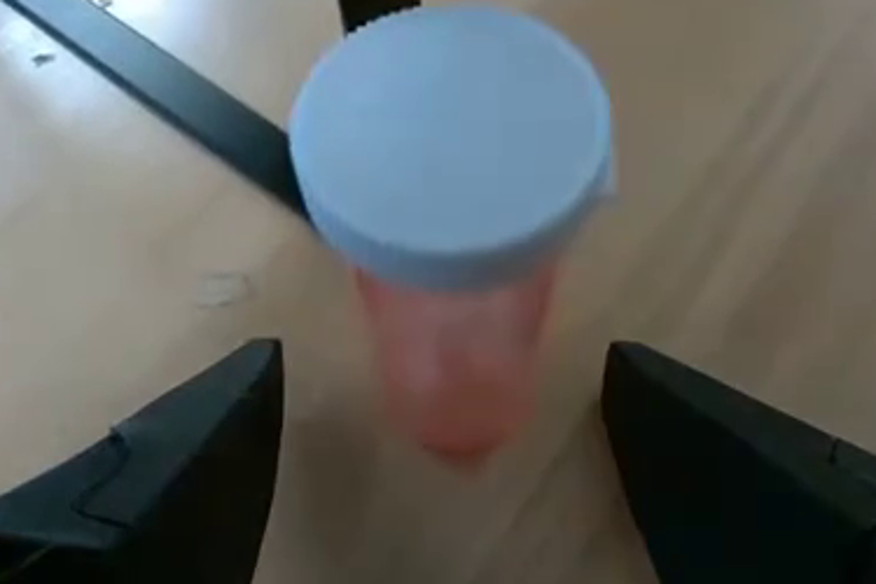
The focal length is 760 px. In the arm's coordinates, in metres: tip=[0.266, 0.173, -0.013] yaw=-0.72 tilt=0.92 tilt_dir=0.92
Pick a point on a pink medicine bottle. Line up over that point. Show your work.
Pink medicine bottle: pixel (449, 113)
Going straight down, the gripper lands at: (460, 378)
Gap right in the picture ~ 0.001 m
Gap up in the picture ~ -0.001 m
Picture right, in the arm's axes = (cos(yaw), sin(yaw)) = (cos(-0.72), sin(-0.72)) = (0.752, -0.659)
Picture up, in the arm's axes = (-sin(yaw), cos(yaw)) = (0.659, 0.752)
Move = gap right * picture right + gap up * picture up = 0.001 * (0.752, -0.659) + (-0.001) * (0.659, 0.752) = (0.000, -0.001) m
New position = tip + move = (0.266, 0.173) + (0.000, -0.001) = (0.266, 0.172) m
Distance to move = sqrt(0.000**2 + (-0.001)**2) = 0.001 m
Already lined up (within 0.02 m)? 0.001 < 0.02, so yes
